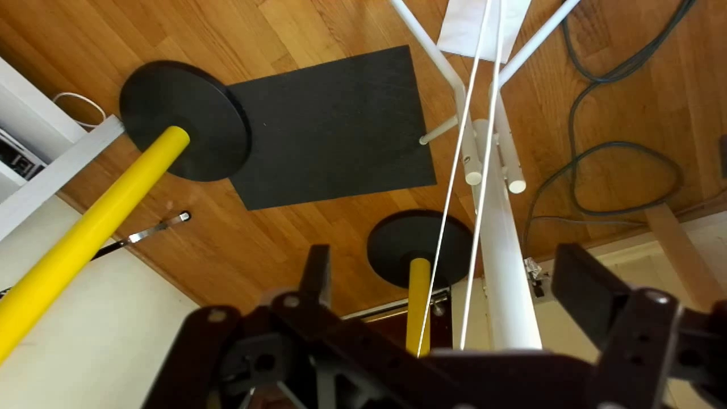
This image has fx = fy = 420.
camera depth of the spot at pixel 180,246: 1.5 m.
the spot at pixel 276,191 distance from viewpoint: 1.3 m.
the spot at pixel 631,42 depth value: 0.9 m.
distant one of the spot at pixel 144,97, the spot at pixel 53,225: The spot at pixel 53,225.
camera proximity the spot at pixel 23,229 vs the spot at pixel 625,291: The spot at pixel 625,291.
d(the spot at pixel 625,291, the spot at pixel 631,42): 1.0 m.
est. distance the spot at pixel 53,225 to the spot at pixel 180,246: 0.4 m.
